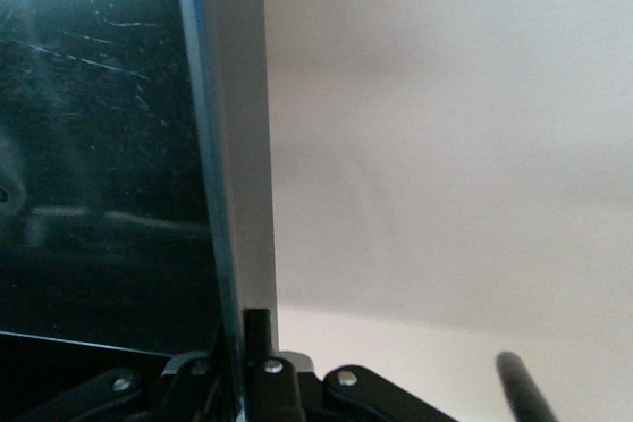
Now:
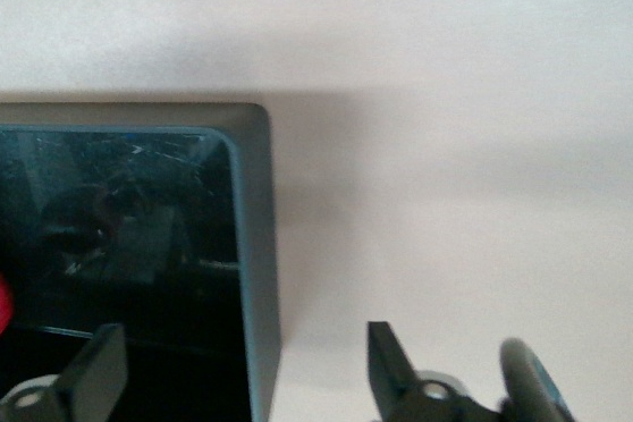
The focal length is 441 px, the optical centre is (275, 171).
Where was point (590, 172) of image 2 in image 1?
[396, 101]
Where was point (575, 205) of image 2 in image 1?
[384, 132]
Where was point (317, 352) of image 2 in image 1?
hidden
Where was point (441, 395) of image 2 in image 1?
on the gripper
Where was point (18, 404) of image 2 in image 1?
on the gripper
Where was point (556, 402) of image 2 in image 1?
on the gripper
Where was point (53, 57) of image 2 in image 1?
out of view
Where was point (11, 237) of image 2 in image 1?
out of view
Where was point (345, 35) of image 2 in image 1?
out of view
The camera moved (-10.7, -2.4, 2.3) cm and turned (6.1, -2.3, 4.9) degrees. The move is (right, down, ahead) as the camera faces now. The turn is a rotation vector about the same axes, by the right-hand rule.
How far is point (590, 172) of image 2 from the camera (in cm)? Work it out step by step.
Same point in image 1: (396, 101)
Lens distortion: small
With the camera's turn undone = (396, 101) rotated by (-6.1, 2.3, -4.9) degrees = (409, 137)
Parallax in x = 409 - 590 = -181 px
Pixels from centre = 409 - 275 = 134 px
Depth = (focal length * move right - pixels from centre * move ahead) / parallax = (441 * (-10.7) - 134 * 2.3) / (-181) = (-4718.7 - 308.2) / (-181) = -5026.9 / (-181) = 27.8 cm
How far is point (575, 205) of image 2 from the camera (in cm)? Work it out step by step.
Same point in image 1: (384, 132)
Lens distortion: small
With the camera's turn undone = (384, 132) rotated by (-6.1, 2.3, -4.9) degrees = (401, 169)
Parallax in x = 401 - 575 = -174 px
Pixels from centre = 401 - 275 = 126 px
Depth = (focal length * move right - pixels from centre * move ahead) / parallax = (441 * (-10.7) - 126 * 2.3) / (-174) = (-4718.7 - 289.8) / (-174) = -5008.5 / (-174) = 28.8 cm
